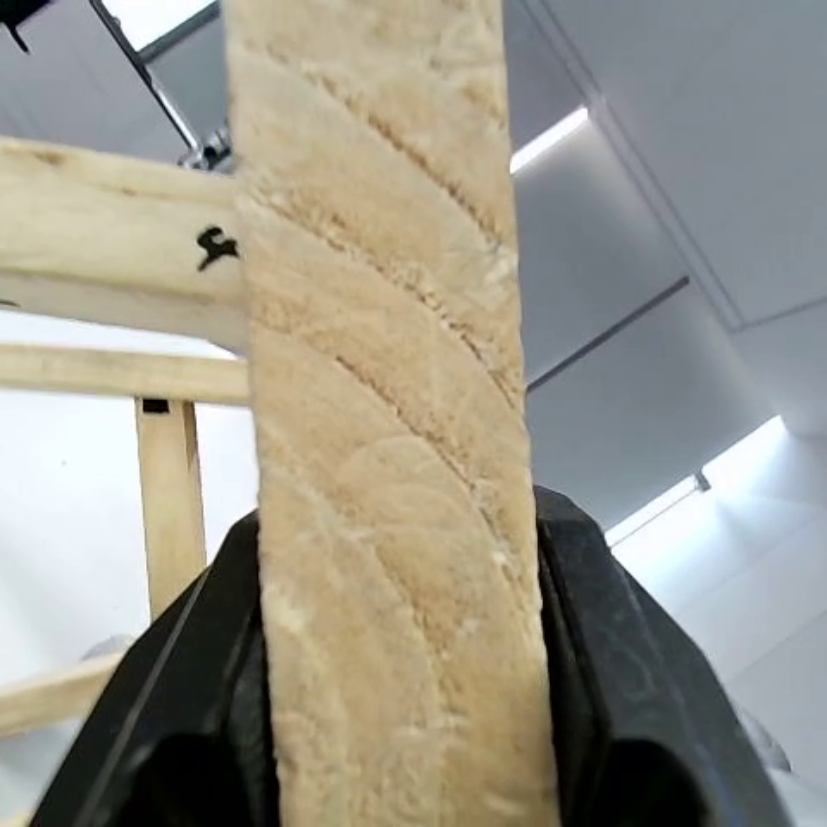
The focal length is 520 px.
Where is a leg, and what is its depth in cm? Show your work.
Pixel: (49, 217)
Edge pixels: (47, 314), (77, 148)
Apparent size = √((77 − 47)² + (314 − 148)²) = 169 px
True size ≈ 2.7 cm
Distance from the camera = focal length × true size ÷ apparent size = 520 × 2.7 ÷ 169 = 8.3 cm
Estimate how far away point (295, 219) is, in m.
0.061
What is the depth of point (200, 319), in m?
0.080
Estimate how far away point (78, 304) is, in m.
0.084
